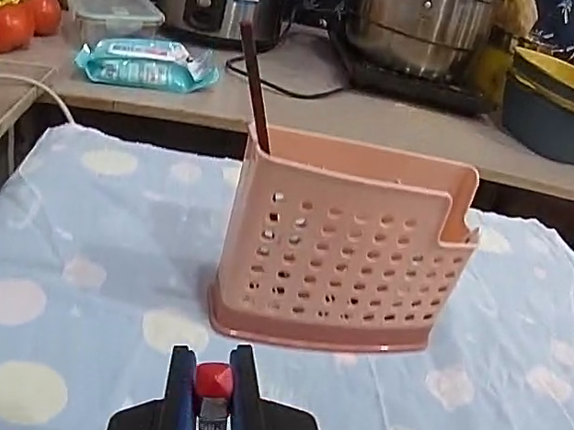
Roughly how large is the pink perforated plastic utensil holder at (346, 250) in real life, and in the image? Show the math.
Physical size ≈ 15.9 cm
Opposite edges: (326, 349), (369, 145)
Size in the image = sqrt((369 - 326)^2 + (349 - 145)^2) = 208 px
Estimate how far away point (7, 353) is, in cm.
35.8
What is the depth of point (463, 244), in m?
0.392
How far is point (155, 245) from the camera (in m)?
0.490
